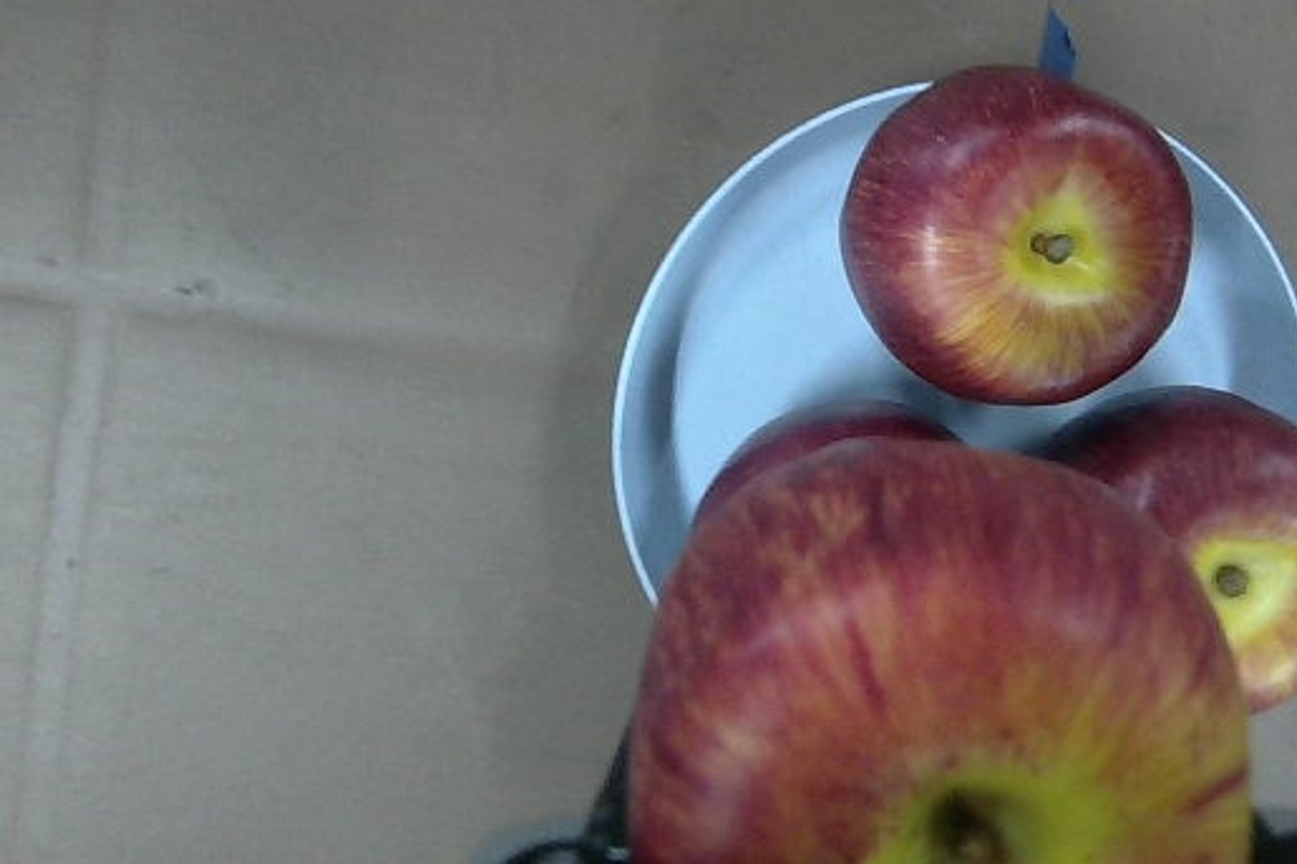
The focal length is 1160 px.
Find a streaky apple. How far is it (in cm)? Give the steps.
Pixel: (943, 693)
Endpoints: (640, 682), (1237, 682)
Size in the image = 1237 - 640 = 597 px
Physical size ~ 6.3 cm
Depth = focal length * physical size / size in the image = 1160 * 6.3 / 597 = 12.2 cm
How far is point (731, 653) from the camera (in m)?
0.117
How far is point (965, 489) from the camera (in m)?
0.126
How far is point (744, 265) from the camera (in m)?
0.304
